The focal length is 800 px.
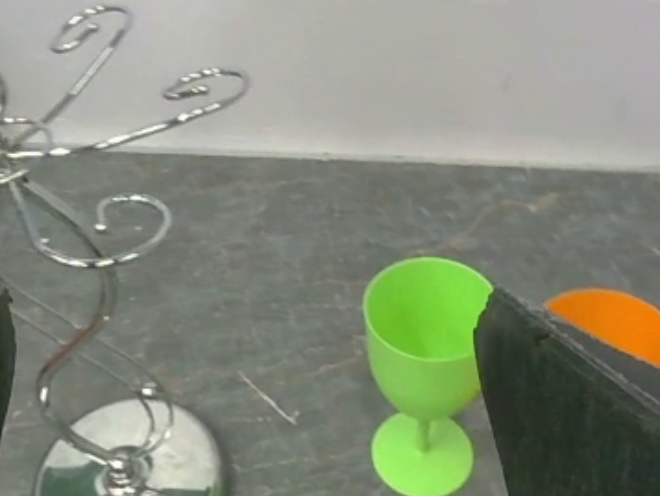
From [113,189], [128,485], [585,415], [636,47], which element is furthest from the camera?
[113,189]

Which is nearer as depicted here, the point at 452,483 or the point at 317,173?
the point at 452,483

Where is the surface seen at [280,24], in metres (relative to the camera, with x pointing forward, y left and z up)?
(0.801, 0.052, 0.226)

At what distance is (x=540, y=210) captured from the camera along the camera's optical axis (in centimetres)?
79.9

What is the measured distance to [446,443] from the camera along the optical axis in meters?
0.613

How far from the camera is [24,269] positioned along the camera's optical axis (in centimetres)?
76.9

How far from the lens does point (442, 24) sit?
2.556 feet

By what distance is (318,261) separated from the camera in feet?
2.498

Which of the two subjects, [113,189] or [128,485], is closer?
[128,485]

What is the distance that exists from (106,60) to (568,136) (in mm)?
497

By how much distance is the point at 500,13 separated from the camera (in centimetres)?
76.4

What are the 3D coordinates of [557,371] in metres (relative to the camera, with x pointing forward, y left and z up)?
(0.115, -0.031, -0.017)

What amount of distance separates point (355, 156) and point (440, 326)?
1.240 ft

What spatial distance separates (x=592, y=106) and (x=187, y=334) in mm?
459

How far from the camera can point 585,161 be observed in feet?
2.804

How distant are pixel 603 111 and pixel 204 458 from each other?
521mm

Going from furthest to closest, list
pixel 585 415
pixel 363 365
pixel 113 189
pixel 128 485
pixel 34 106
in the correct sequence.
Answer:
pixel 34 106, pixel 113 189, pixel 363 365, pixel 128 485, pixel 585 415

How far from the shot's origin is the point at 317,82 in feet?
2.764

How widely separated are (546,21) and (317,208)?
11.05 inches

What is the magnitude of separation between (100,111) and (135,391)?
0.392m

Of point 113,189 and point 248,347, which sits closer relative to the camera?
point 248,347

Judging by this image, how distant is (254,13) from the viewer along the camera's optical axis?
0.796 metres

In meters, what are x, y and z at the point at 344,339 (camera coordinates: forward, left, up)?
(0.693, -0.011, -0.078)
